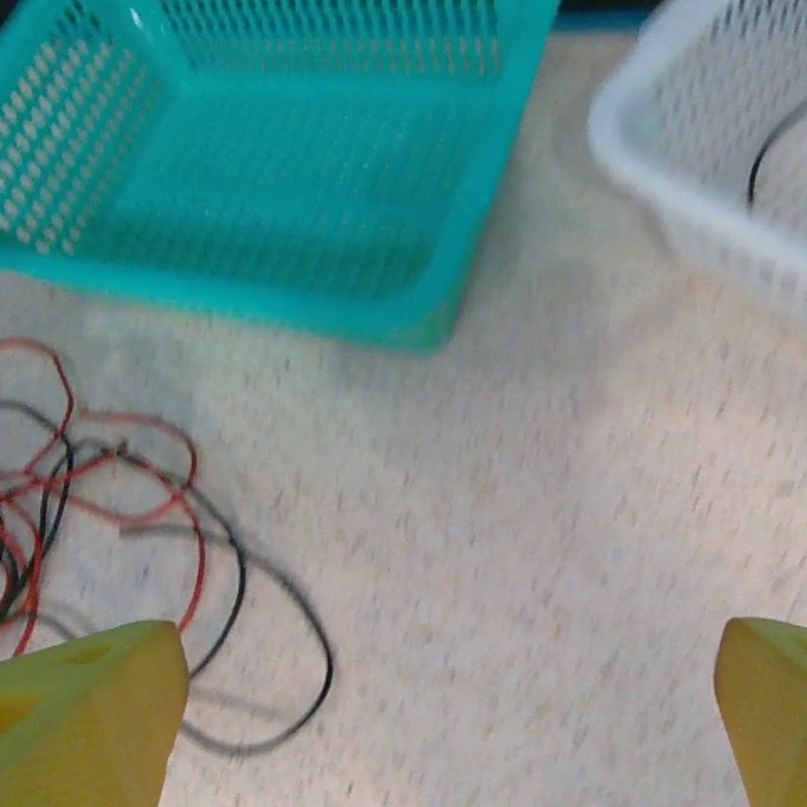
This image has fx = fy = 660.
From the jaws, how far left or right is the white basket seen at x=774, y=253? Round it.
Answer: 12 centimetres right
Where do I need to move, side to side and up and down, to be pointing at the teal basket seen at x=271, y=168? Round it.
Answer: 12 centimetres left; 2 centimetres up
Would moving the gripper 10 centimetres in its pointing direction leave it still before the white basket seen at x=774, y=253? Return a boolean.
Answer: True
